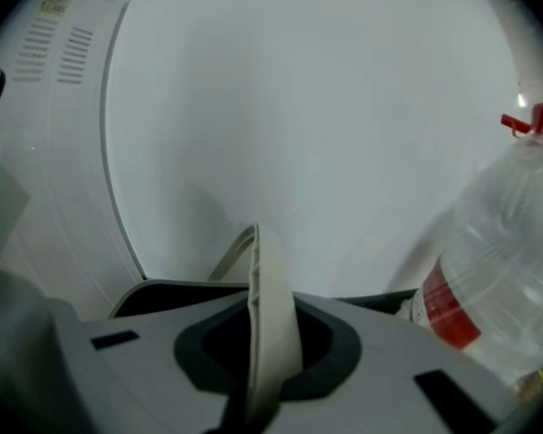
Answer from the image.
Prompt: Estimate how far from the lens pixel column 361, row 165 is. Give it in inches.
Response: approx. 6.6 in

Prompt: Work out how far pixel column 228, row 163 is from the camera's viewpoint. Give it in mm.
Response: approx. 183 mm

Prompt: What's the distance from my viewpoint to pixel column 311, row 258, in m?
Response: approx. 0.230 m

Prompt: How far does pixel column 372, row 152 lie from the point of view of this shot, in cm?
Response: approx. 15.8 cm

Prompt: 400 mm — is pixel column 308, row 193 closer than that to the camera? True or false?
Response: true

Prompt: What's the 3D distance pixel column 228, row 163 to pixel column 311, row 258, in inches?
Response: approx. 7.5 in

